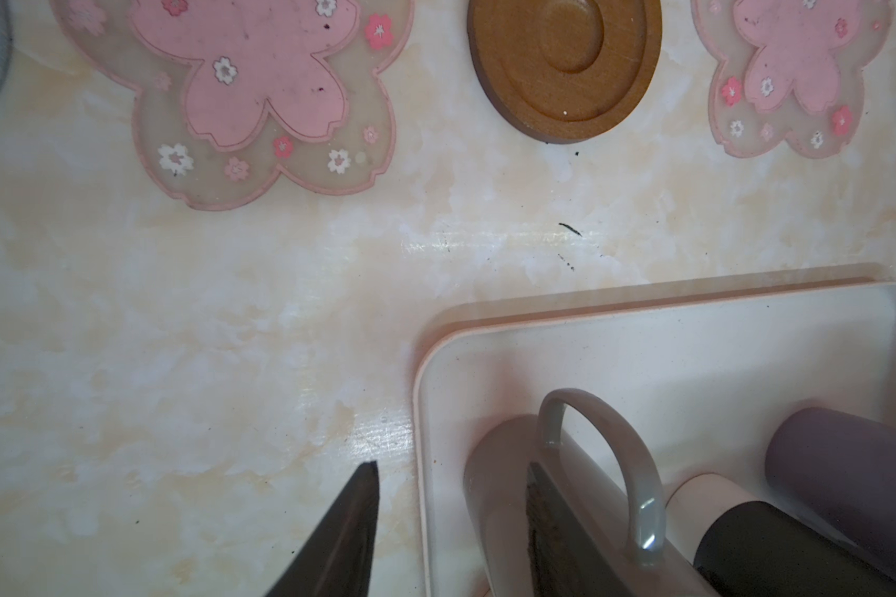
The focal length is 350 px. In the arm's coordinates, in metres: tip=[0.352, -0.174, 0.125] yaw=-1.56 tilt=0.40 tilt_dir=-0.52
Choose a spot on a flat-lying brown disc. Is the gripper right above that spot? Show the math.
Flat-lying brown disc: pixel (565, 31)
Where the gripper would land: (412, 346)
Error right in the image ~ 0.087 m
Error up in the image ~ 0.164 m
Image right, in the arm's axes = (cos(yaw), sin(yaw)) = (cos(-1.56), sin(-1.56)) = (0.011, -1.000)
Image up, in the arm's axes = (-sin(yaw), cos(yaw)) = (1.000, 0.011)
Move = error right * image right + error up * image up = 0.087 * (0.011, -1.000) + 0.164 * (1.000, 0.011) = (0.165, -0.085) m
Goal = tip + move = (0.352, -0.174) + (0.165, -0.085) = (0.517, -0.259) m
Distance to move = sqrt(0.165**2 + (-0.085)**2) = 0.186 m
Lined up (within 0.02 m)? 0.186 >= 0.02, so no
